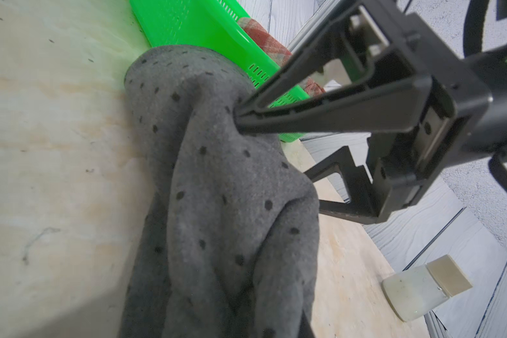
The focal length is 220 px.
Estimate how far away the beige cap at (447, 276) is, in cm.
31.0
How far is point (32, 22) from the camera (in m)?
0.138
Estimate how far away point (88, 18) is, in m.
0.186
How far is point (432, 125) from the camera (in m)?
0.092
